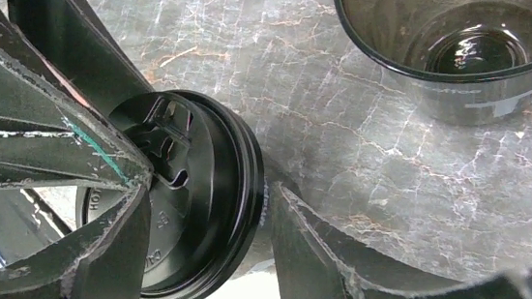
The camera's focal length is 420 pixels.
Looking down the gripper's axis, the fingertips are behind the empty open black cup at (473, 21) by 10.1 centimetres.
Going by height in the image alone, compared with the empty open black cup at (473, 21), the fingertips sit lower.
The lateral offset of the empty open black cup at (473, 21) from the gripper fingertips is 13.3 centimetres to the right.
